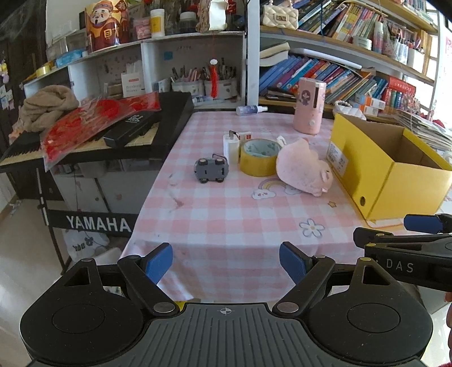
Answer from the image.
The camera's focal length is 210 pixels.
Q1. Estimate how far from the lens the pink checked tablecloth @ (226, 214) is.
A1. 31.9 centimetres.

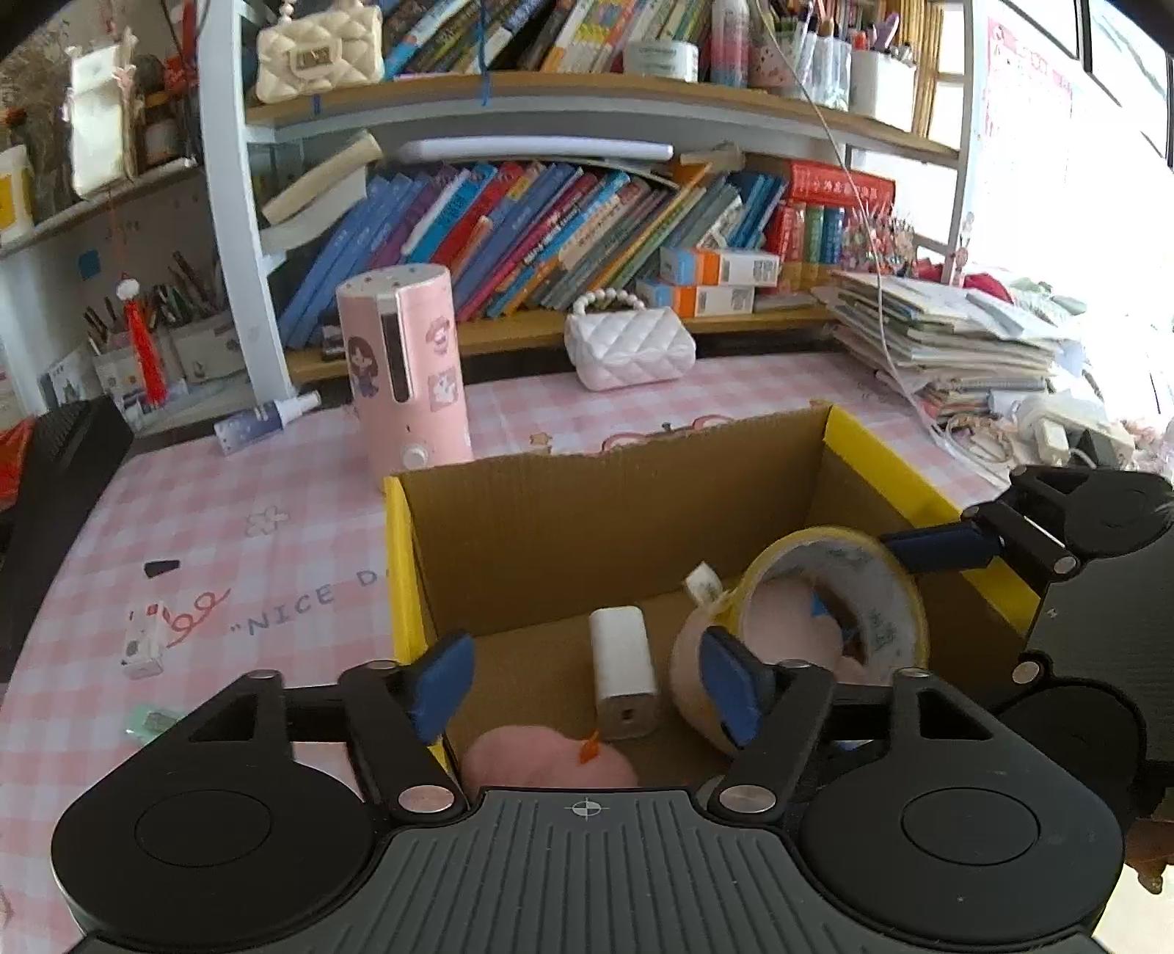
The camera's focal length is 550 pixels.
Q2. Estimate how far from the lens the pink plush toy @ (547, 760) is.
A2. 19.1 centimetres.

